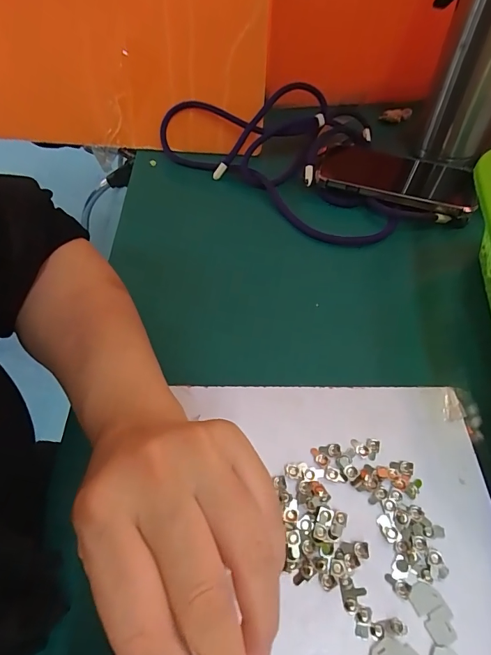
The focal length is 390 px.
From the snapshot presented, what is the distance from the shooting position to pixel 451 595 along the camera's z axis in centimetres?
20.7

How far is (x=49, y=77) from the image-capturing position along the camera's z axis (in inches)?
18.01

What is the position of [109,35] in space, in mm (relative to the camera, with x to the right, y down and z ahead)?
(-149, -320, 430)

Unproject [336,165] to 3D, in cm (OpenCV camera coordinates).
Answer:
(11.2, -19.9, 48.3)

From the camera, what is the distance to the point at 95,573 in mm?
124

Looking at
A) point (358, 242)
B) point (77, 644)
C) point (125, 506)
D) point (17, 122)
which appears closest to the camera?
point (125, 506)

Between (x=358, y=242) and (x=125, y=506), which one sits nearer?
(x=125, y=506)

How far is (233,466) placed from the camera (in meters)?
0.16

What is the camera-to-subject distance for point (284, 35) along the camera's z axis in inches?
28.58

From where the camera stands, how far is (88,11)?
419mm

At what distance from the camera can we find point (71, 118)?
0.47m

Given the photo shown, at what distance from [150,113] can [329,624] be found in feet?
1.80

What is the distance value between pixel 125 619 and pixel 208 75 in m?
0.52

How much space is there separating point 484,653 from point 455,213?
35.4 cm

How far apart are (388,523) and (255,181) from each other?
1.186 ft

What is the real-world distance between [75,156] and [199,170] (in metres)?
0.76

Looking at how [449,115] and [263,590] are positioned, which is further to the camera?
[449,115]

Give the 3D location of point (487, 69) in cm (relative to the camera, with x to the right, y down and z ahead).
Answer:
(24.2, -25.7, 39.1)

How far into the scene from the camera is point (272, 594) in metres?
0.14

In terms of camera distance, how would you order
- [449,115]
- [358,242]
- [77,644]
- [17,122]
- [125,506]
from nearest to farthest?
[125,506]
[77,644]
[358,242]
[449,115]
[17,122]

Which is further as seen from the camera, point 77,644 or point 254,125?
point 254,125

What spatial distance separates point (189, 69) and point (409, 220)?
1.007 ft

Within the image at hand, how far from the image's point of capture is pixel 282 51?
787 mm
